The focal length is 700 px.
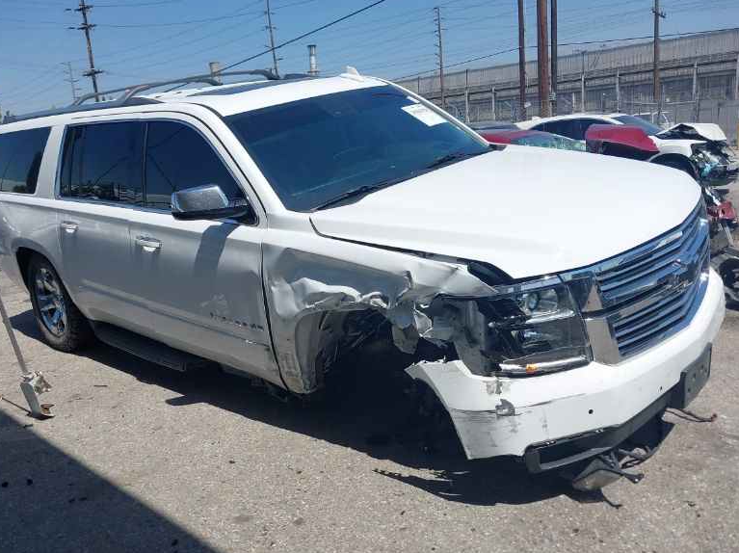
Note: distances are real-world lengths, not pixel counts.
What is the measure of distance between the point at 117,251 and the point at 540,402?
311 centimetres

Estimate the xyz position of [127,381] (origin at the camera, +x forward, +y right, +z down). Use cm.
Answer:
(536, -185, 80)

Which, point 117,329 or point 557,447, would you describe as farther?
point 117,329

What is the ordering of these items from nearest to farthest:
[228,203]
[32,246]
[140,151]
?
[228,203], [140,151], [32,246]

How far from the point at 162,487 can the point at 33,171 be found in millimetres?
3291

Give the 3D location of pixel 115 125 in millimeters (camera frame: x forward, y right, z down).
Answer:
(4909, -1776, -1053)

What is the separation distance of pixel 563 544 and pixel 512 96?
169ft

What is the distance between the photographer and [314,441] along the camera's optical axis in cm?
404

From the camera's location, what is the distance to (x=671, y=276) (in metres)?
3.18

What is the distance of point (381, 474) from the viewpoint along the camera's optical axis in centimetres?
360

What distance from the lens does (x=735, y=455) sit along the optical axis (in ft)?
11.4

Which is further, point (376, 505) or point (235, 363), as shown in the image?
point (235, 363)

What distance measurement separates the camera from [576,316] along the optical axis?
2.85 m

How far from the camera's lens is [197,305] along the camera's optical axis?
4.17 metres

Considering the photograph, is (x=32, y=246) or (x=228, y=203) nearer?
(x=228, y=203)

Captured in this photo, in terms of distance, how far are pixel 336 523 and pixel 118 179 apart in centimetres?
289

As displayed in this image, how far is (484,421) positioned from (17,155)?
4954 millimetres

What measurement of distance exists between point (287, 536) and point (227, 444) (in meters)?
1.07

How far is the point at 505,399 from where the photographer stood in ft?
9.32

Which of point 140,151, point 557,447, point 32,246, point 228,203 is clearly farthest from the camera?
point 32,246

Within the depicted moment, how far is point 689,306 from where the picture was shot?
3.35 meters

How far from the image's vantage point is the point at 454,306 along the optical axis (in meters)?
2.98

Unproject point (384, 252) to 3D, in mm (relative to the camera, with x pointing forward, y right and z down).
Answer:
(3162, 69, -106)
